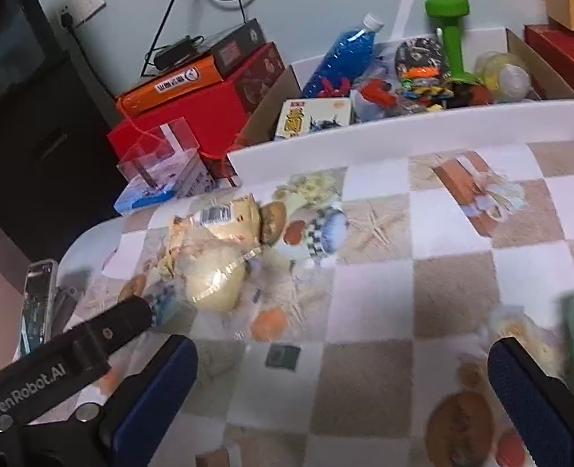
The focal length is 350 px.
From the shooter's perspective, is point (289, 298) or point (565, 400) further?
point (289, 298)

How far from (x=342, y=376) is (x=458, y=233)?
138mm

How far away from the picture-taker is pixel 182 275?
0.888 ft

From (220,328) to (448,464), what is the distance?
0.198 meters

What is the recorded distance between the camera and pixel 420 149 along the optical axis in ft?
1.088

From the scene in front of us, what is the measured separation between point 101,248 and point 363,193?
38.7 cm

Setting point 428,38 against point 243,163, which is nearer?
point 243,163

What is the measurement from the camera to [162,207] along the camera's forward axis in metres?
0.431

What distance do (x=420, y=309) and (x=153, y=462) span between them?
0.230 m

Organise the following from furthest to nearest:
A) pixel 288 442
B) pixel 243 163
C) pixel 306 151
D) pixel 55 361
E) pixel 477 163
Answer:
1. pixel 243 163
2. pixel 306 151
3. pixel 477 163
4. pixel 288 442
5. pixel 55 361

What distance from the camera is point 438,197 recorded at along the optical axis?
0.274 meters

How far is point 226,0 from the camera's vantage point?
21.06 inches

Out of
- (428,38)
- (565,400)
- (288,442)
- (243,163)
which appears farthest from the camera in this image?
(428,38)

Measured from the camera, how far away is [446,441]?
0.511 ft

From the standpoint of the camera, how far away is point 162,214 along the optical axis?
418 mm

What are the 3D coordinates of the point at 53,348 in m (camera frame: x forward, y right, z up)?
(0.091, -0.077, -0.036)

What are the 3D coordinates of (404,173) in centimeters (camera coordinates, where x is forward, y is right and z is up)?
(30.6, 10.7, 5.5)

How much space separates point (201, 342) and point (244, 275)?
0.237 feet

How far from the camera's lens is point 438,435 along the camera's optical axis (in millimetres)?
160

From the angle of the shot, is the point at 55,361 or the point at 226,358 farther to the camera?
the point at 226,358

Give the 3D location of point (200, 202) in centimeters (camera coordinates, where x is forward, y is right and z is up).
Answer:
(40.0, -10.1, 3.6)

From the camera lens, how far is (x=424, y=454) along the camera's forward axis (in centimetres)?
15.6

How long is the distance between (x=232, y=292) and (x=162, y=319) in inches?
4.23
